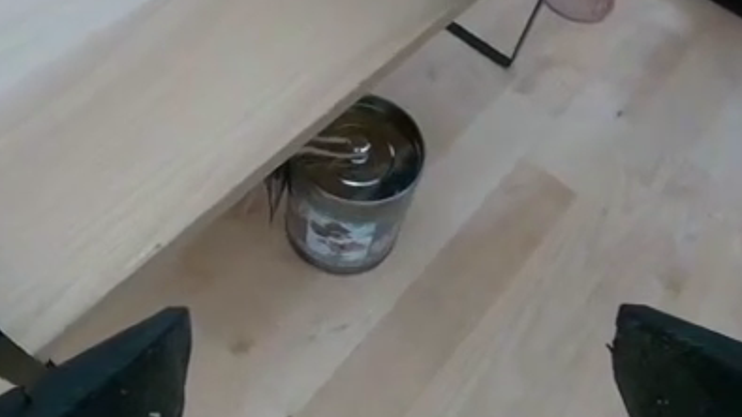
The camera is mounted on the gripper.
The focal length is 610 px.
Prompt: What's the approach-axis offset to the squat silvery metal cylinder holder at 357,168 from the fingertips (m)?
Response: 0.224

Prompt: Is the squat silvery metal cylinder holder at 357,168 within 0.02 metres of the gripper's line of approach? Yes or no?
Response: No.

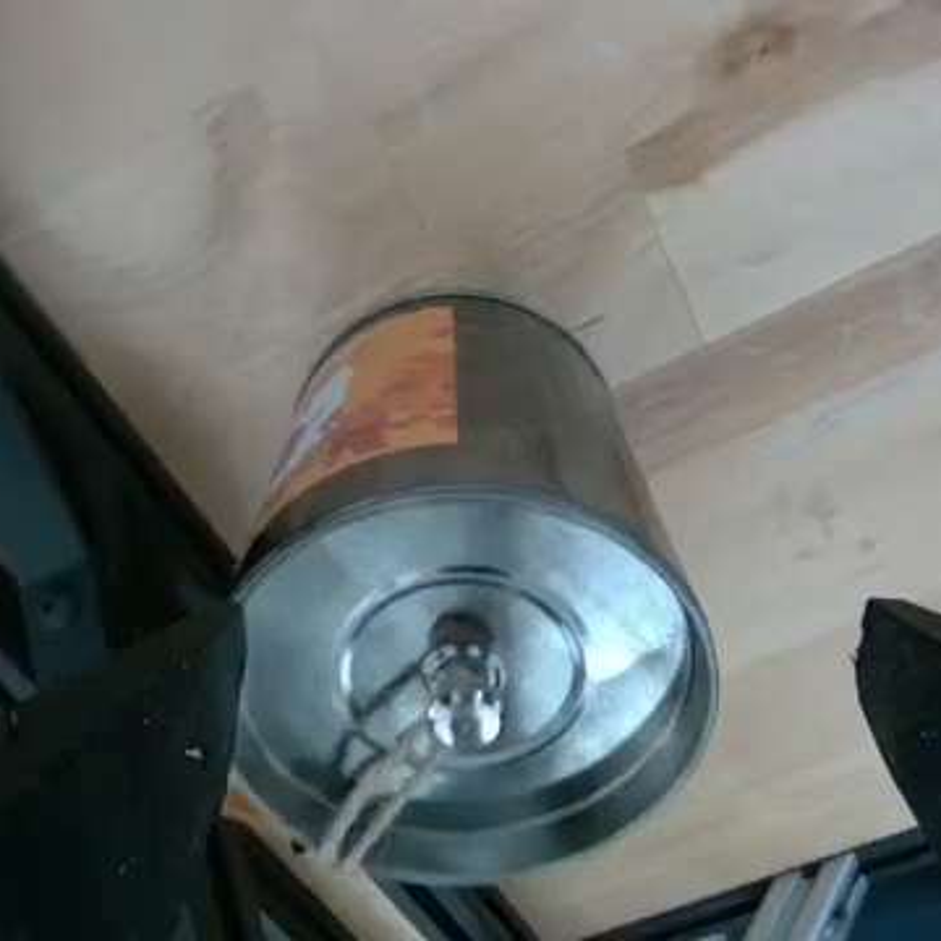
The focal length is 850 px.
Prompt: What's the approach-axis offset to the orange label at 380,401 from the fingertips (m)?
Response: 0.047

